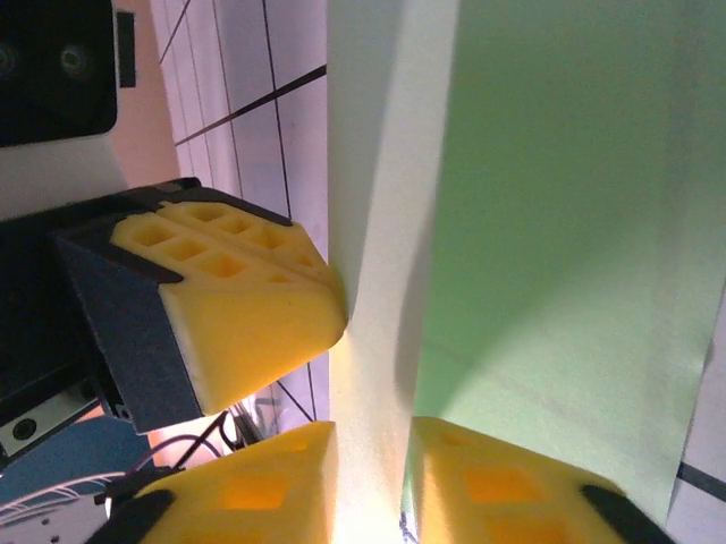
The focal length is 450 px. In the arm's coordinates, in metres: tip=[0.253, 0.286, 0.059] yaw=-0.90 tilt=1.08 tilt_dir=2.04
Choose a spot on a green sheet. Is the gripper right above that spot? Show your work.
Green sheet: at (579, 266)
Spot straight below the gripper: (538, 381)
Offset right in the picture ≈ 0.009 m
Offset up in the picture ≈ 0.032 m
Picture right, in the arm's axes = (cos(yaw), sin(yaw)) = (cos(-0.90), sin(-0.90)) = (0.622, -0.783)
Picture up, in the arm's axes = (-sin(yaw), cos(yaw)) = (0.783, 0.622)
Move = offset right · picture right + offset up · picture up = 0.009 · (0.622, -0.783) + 0.032 · (0.783, 0.622) = (0.031, 0.013) m
Goal = tip + move = (0.253, 0.286) + (0.031, 0.013) = (0.284, 0.299) m
Distance to move = √(0.031² + 0.013²) = 0.034 m
Lined up (within 0.02 m)? 0.034 ≥ 0.02, so no
